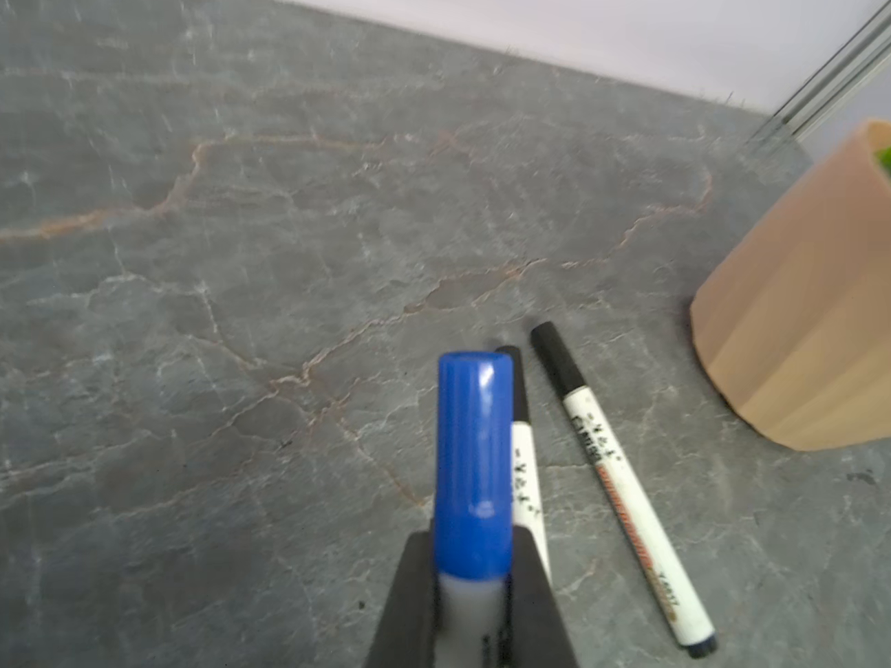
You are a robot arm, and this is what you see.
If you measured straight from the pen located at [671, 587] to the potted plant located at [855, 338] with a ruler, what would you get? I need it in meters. 0.12 m.
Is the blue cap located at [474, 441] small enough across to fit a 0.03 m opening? Yep.
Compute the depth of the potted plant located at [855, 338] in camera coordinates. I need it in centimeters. 20 cm.
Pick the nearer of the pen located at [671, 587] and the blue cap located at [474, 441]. The blue cap.
